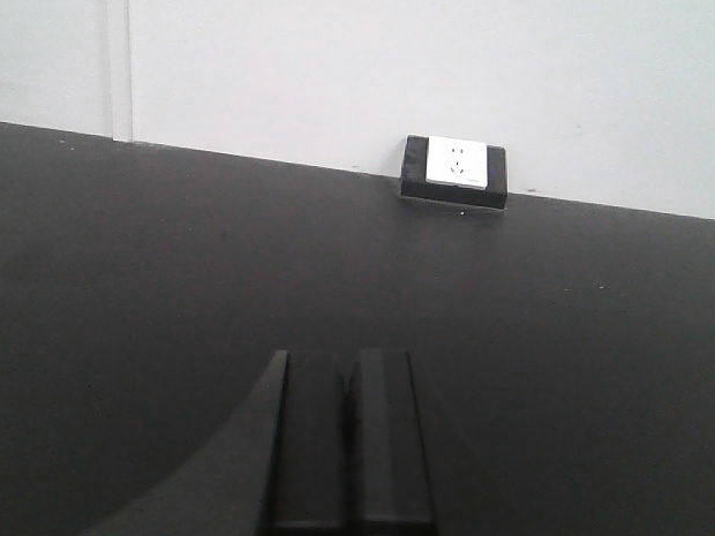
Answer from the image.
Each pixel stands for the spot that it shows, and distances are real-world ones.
measured distance point <16, 474> to point <84, 53>: 27 inches
measured distance point <9, 156> to point <242, 412>: 32 inches
measured distance point <204, 62> to point <318, 451>: 32 inches
larger camera distance point <84, 53> or point <318, 451>: Point <84, 53>
point <9, 156>/point <242, 412> closer to camera: Point <242, 412>
point <82, 399> farther than point <16, 474> by: 2 inches
camera range to point <204, 62>: 32 inches
